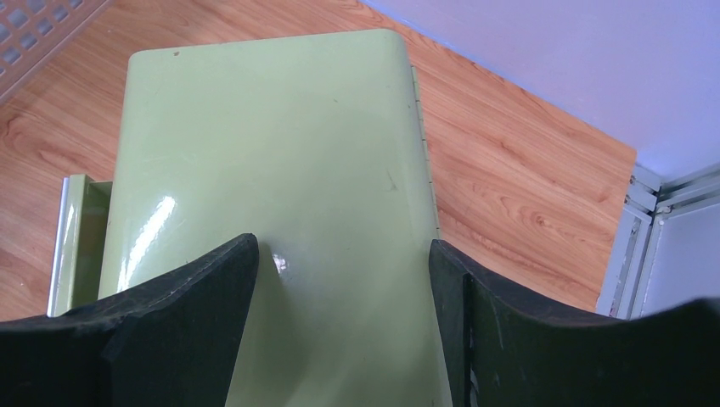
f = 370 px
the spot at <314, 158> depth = 16.4cm
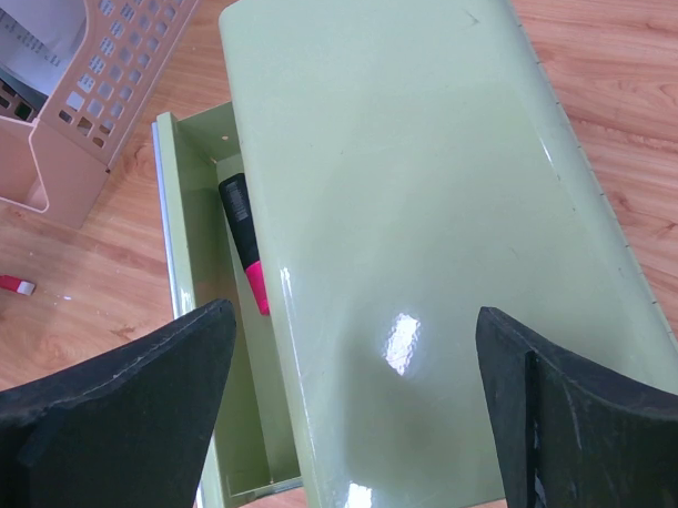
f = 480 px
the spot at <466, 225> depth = 18.8cm
